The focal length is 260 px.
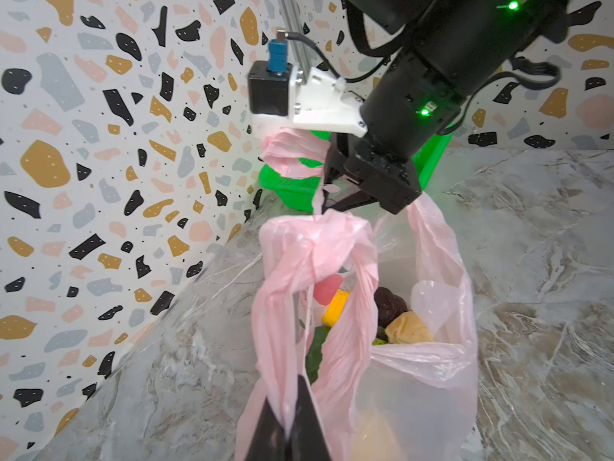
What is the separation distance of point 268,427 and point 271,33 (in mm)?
791

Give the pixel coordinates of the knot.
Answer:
[321,227]

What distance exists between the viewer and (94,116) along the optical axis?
0.433m

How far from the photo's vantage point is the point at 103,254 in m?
0.478

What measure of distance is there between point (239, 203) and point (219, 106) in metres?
0.222

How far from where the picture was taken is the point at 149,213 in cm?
53.0

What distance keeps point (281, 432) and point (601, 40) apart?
28.21 inches

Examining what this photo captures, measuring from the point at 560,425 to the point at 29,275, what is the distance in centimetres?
73.7

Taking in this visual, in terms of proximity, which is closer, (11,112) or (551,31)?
(551,31)

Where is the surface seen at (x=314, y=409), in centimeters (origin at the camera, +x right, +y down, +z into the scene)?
(0.2, 4.6, 7.0)

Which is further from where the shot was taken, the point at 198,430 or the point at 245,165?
the point at 245,165

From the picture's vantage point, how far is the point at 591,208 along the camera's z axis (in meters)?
0.431

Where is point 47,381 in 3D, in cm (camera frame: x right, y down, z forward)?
(-47.3, 25.6, 44.0)

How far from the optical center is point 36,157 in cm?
38.6

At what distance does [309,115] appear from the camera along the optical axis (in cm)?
20.7

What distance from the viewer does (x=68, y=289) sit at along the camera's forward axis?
0.444 m

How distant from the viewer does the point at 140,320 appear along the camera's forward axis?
1.815ft
